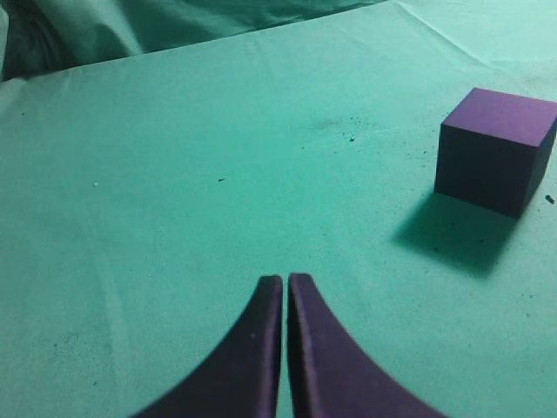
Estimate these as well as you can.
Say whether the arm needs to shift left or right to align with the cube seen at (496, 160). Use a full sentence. To reach the cube seen at (496, 160), the hand has to go right.
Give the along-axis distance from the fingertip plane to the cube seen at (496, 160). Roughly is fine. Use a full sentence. Counting only the direction the gripper points, the cube seen at (496, 160) is ahead of the jaw tips by 7 in.
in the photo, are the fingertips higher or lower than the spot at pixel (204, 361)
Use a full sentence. The fingertips are higher in the photo.
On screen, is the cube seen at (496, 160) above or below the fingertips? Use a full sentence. The cube seen at (496, 160) appears above the fingertips in the image.
